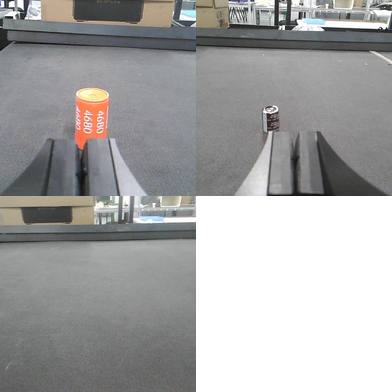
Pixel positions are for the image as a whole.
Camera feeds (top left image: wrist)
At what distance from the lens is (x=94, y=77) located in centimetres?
65.1

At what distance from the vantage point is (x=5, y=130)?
16.17 inches

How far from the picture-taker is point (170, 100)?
0.562 meters

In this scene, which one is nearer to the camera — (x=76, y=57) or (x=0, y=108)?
(x=0, y=108)

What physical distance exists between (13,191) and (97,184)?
0.024 meters

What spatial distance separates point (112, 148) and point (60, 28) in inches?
33.11

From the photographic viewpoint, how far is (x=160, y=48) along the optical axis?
94.4 centimetres

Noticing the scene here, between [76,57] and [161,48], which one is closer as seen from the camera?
[76,57]

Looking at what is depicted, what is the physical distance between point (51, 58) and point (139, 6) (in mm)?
365

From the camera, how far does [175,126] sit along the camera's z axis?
467 millimetres

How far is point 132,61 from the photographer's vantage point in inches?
31.15

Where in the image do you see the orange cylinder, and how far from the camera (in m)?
(92, 116), 0.351 m

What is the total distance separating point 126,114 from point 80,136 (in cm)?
14.1

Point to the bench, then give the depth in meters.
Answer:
(180, 98), 0.575 meters

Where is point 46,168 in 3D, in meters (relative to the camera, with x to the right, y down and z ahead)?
(-0.017, 0.023, 0.088)

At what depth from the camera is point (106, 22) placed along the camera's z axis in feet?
3.022

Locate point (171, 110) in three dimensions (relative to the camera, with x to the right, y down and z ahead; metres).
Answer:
(0.136, 0.023, 0.518)

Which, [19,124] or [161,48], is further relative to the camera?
[161,48]

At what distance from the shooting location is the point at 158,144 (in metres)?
0.412
